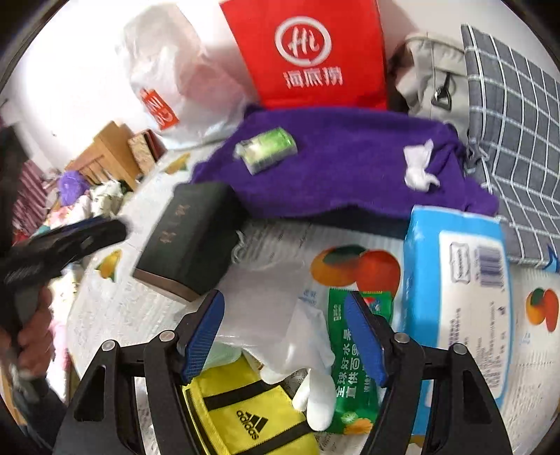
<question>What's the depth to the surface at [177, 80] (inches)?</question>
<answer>10 inches</answer>
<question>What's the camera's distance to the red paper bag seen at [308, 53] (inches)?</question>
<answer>9 inches</answer>
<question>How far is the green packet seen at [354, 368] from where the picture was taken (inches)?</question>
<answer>5 inches</answer>
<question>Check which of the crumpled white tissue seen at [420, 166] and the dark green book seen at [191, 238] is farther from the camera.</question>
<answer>The crumpled white tissue</answer>
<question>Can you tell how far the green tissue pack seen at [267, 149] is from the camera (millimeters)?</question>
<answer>278 millimeters</answer>
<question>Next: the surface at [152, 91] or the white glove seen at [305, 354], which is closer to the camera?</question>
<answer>The white glove seen at [305, 354]</answer>
